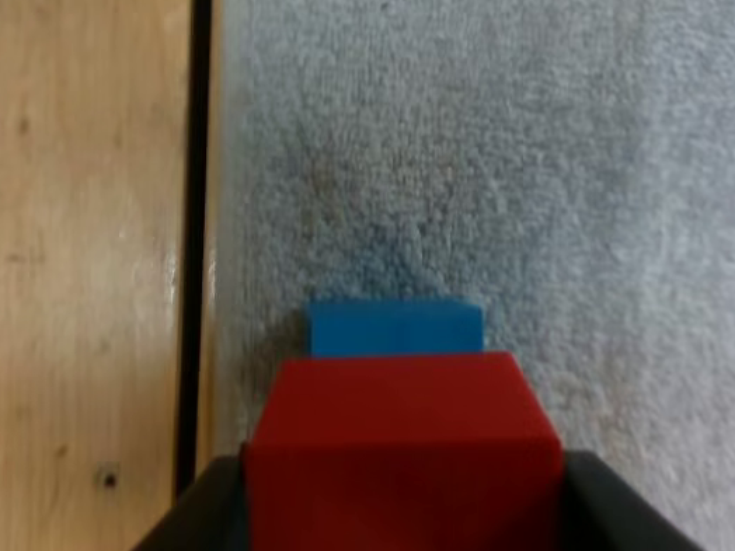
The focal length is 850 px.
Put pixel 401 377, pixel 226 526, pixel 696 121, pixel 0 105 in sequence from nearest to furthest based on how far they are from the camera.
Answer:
pixel 226 526
pixel 401 377
pixel 0 105
pixel 696 121

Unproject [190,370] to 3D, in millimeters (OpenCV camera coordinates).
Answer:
(-48, 26, 229)

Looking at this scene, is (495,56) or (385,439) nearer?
(385,439)

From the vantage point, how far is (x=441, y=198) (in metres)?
0.231

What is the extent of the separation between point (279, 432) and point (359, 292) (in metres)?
0.127

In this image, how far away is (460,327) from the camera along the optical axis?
19.1 centimetres

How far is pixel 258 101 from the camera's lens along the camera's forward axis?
0.225 meters

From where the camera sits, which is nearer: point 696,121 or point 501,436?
point 501,436

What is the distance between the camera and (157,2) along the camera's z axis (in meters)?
0.221

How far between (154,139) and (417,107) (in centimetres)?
7.0

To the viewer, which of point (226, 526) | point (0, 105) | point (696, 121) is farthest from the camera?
point (696, 121)

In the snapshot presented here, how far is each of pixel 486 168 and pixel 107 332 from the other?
0.110 meters

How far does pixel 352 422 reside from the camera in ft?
0.349

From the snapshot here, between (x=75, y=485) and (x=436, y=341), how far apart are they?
0.105 meters

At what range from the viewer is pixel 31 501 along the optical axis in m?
0.221

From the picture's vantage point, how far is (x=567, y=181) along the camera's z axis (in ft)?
0.770

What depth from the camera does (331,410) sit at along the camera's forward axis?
112 millimetres

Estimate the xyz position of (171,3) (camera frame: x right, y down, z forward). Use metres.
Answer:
(-0.051, -0.071, 0.221)

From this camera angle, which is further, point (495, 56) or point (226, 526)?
point (495, 56)

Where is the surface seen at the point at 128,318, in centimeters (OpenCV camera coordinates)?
(-6.2, 1.1, 22.3)

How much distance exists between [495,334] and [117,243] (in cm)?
10.4

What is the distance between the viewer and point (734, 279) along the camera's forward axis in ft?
0.788

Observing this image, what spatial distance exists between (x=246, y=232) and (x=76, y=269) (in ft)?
0.146
